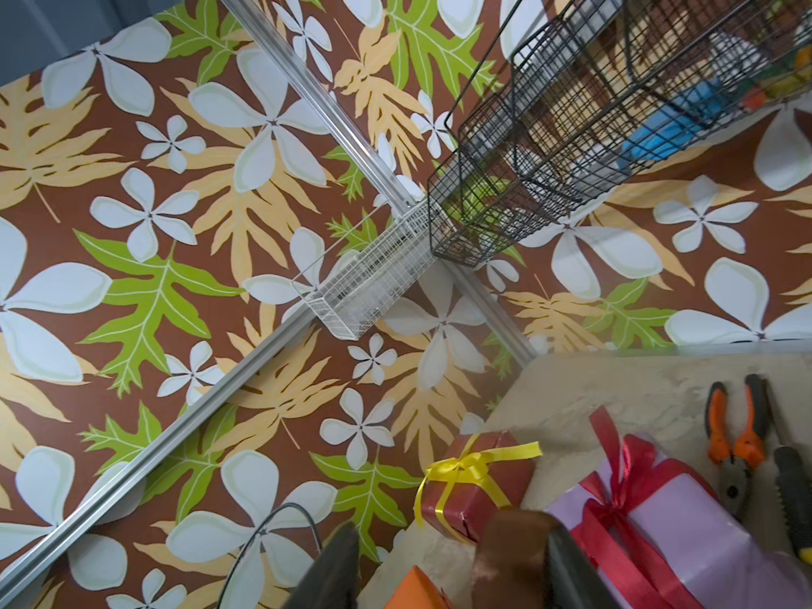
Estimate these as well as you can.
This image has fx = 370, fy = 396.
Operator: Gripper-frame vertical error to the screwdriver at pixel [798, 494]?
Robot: The up/down offset of the screwdriver at pixel [798, 494] from the tool axis, in the end effector's frame, is 14.2 cm down.
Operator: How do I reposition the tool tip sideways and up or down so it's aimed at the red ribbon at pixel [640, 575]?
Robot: It needs 13.5 cm to the right and 17.1 cm down.
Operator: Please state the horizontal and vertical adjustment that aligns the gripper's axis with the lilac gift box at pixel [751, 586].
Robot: Aligning the claw with the lilac gift box at pixel [751, 586] in the gripper's frame takes 20.1 cm to the right and 16.4 cm down.
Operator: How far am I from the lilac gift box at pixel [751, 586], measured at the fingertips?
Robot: Distance is 27.4 cm.
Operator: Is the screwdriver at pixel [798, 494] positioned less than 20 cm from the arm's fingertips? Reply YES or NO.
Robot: NO
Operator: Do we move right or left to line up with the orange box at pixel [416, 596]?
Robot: For the orange box at pixel [416, 596], it's left.
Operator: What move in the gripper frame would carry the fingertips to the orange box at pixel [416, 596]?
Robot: The TCP reaches the orange box at pixel [416, 596] after a tool-frame translation of 3.5 cm to the left, 35.6 cm down and 19.0 cm forward.
